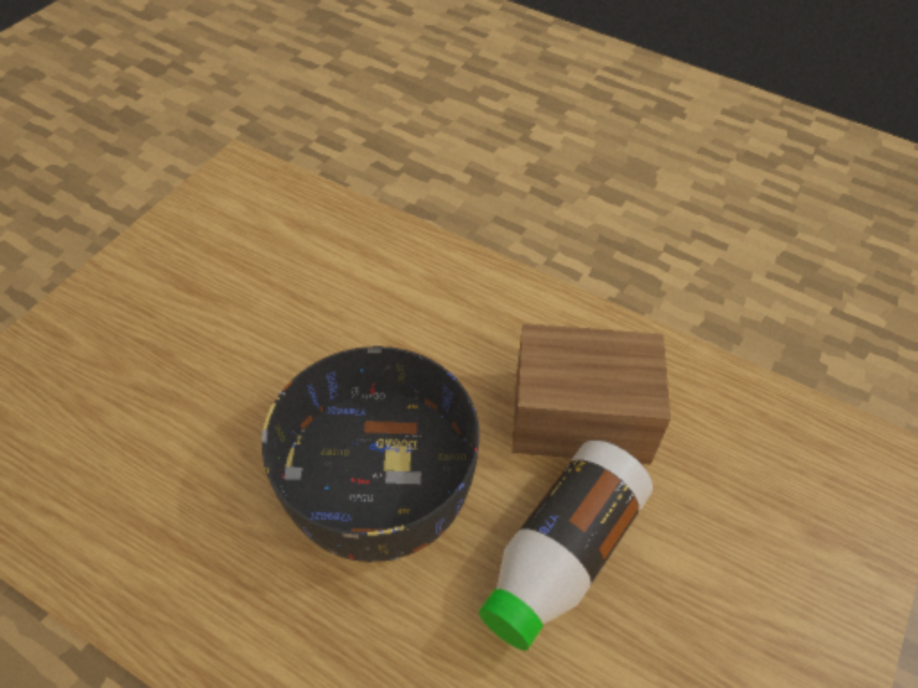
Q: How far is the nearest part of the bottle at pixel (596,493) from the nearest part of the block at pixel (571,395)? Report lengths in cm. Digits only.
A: 0.6
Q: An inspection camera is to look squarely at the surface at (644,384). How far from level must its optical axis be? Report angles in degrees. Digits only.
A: 90
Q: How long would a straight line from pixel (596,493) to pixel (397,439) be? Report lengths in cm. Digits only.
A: 12.7
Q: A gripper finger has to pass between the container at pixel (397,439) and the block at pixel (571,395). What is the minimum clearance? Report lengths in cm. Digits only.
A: 2.3
